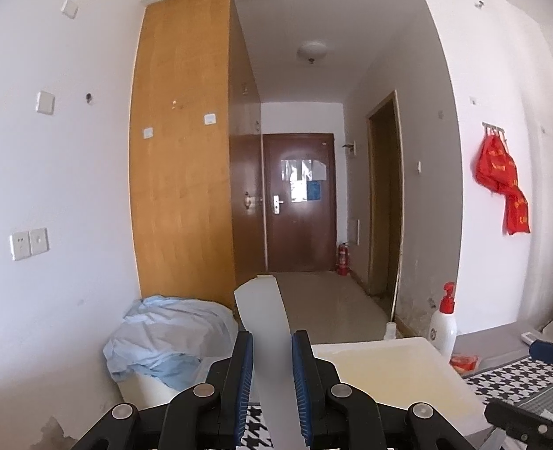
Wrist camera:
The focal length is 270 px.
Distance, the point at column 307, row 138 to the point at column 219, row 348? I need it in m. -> 3.33 m
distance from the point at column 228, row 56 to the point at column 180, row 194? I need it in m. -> 0.83 m
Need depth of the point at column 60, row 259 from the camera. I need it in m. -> 0.80 m
